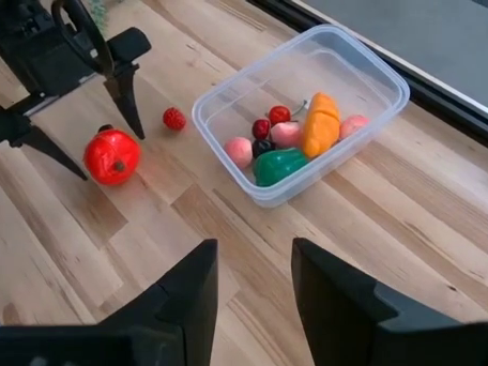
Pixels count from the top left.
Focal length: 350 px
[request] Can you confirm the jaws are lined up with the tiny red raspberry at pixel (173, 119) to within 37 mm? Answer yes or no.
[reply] No
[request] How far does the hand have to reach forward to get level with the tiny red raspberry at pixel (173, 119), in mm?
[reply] 315 mm
